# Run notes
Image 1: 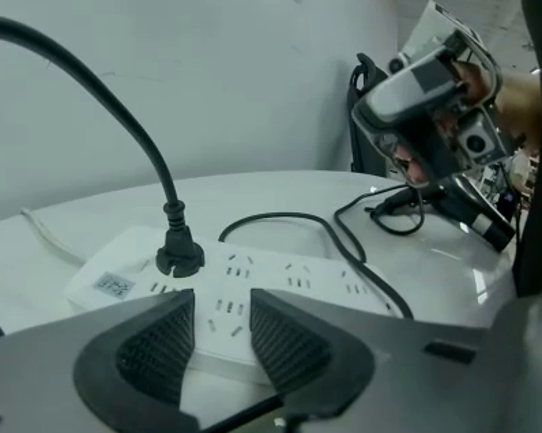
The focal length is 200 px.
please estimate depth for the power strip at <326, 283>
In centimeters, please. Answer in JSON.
{"value_cm": 14.4}
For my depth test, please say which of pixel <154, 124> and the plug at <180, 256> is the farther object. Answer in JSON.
{"value": "pixel <154, 124>"}
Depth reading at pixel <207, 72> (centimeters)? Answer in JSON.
{"value_cm": 32.4}
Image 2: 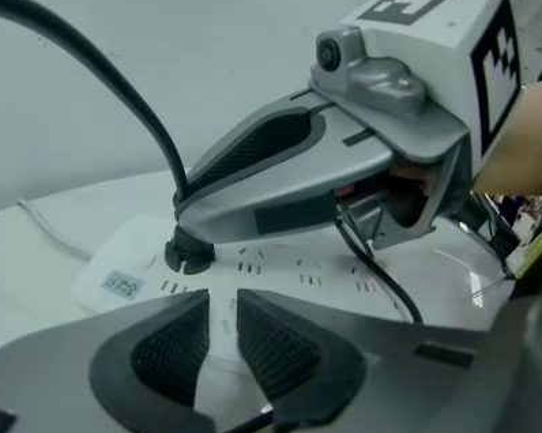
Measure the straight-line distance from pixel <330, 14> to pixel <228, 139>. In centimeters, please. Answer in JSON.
{"value_cm": 69.6}
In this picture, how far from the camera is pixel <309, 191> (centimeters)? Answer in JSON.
{"value_cm": 8.4}
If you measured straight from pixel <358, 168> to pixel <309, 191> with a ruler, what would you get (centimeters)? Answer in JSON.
{"value_cm": 2.1}
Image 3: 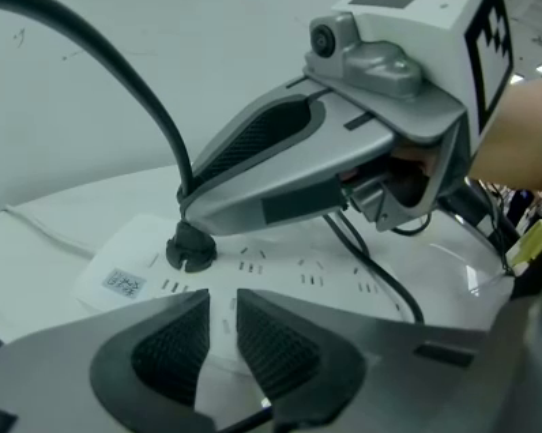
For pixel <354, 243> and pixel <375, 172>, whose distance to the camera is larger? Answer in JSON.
{"value": "pixel <354, 243>"}
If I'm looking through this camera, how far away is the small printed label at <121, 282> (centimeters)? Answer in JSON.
{"value_cm": 11.4}
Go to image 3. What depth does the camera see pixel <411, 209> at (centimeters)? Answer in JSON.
{"value_cm": 10.3}
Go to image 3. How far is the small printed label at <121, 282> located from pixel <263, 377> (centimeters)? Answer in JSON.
{"value_cm": 10.4}
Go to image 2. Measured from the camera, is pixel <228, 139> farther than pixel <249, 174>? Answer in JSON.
{"value": true}
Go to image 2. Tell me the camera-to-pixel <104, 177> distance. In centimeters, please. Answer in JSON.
{"value_cm": 25.1}
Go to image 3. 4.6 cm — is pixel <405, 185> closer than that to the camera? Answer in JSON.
{"value": false}
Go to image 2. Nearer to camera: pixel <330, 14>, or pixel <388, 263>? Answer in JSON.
{"value": "pixel <388, 263>"}
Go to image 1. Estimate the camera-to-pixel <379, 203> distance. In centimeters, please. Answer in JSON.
{"value_cm": 35.2}
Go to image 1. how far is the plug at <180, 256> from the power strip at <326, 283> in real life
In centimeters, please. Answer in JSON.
{"value_cm": 10.1}
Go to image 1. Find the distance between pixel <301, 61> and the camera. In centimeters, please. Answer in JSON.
{"value_cm": 51.8}
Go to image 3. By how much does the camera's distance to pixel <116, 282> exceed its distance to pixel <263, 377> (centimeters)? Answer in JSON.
{"value_cm": 2.5}
